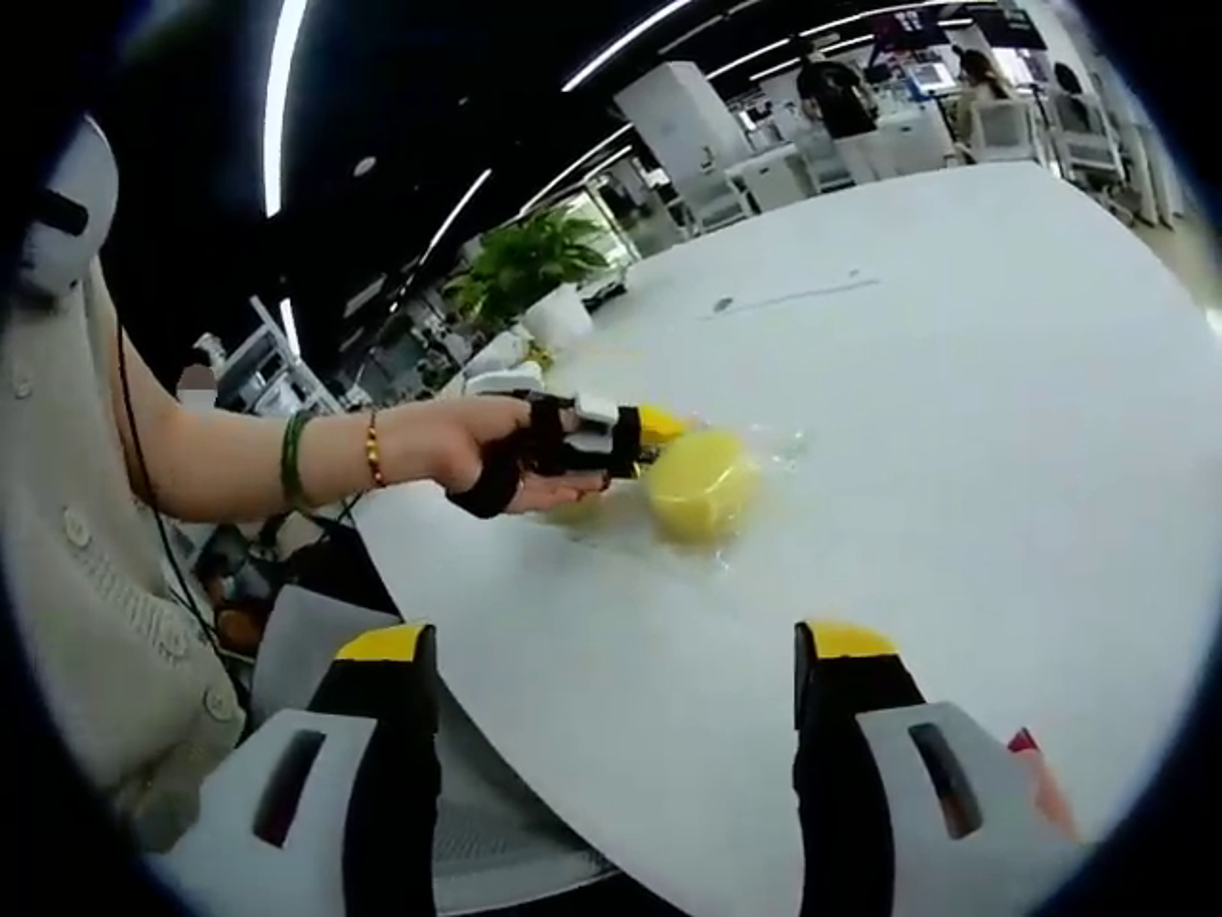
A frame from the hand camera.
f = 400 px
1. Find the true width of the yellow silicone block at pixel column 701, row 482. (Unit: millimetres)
76
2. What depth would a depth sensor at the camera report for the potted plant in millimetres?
788
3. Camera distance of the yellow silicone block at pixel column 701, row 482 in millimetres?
261
